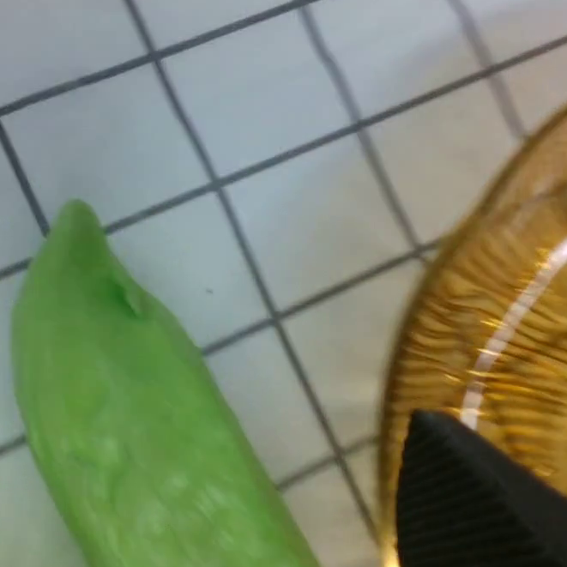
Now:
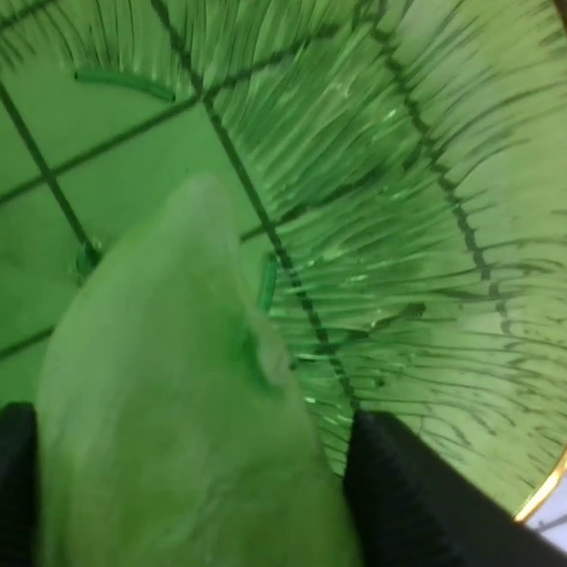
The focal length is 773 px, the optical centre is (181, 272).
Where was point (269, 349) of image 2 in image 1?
moved
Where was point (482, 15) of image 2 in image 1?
out of view
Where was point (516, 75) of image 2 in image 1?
out of view
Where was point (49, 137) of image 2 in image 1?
out of view
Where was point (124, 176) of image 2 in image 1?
out of view
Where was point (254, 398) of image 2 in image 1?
moved
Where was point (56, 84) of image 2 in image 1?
out of view
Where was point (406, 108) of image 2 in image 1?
out of view
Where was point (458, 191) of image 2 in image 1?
out of view
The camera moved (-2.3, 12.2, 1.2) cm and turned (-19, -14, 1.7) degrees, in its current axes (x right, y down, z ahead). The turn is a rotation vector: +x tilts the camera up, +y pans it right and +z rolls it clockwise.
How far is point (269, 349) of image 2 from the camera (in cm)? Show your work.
Same point in image 1: it moved, so can't triangulate
Estimated depth ≈ 10.2 cm
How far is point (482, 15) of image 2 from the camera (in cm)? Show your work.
Same point in image 1: out of view, so can't triangulate
Estimated depth ≈ 17.3 cm
